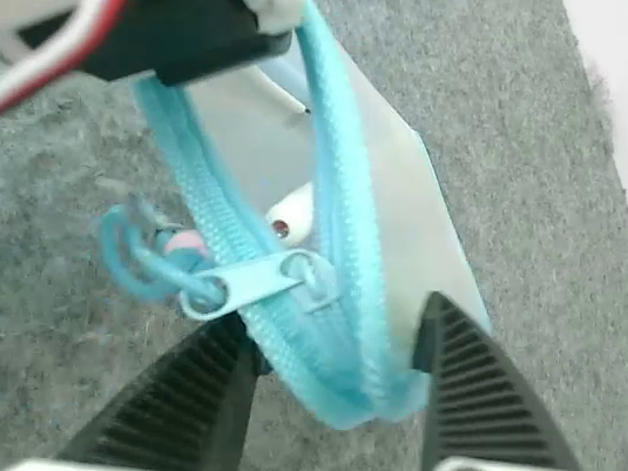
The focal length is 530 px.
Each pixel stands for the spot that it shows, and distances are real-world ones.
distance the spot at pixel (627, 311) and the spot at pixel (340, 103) 14.9 inches
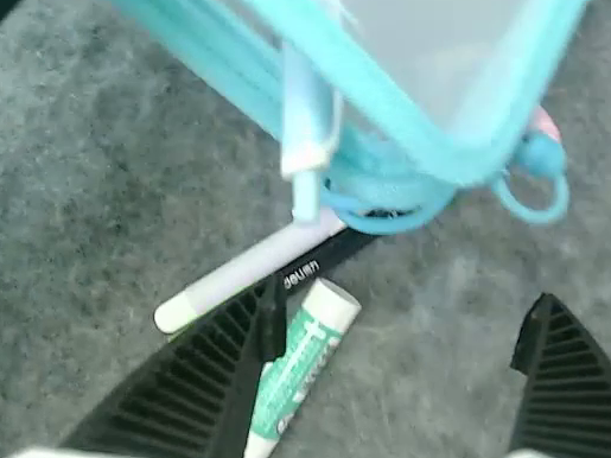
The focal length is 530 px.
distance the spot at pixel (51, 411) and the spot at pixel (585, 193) 8.9 inches
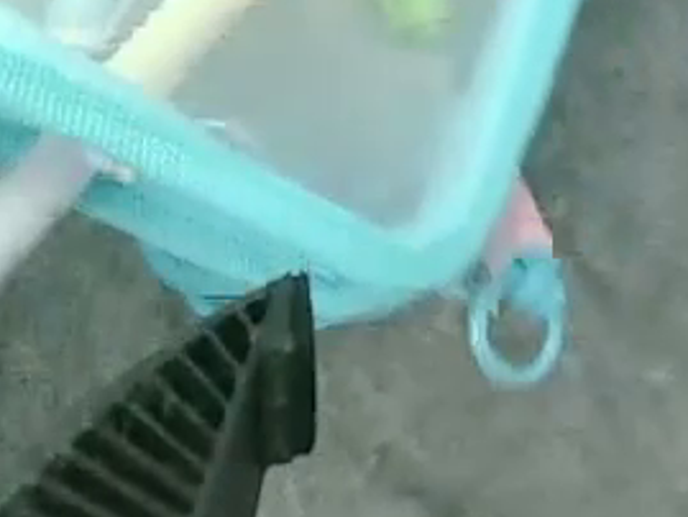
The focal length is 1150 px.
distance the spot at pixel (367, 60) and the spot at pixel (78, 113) 2.6 inches
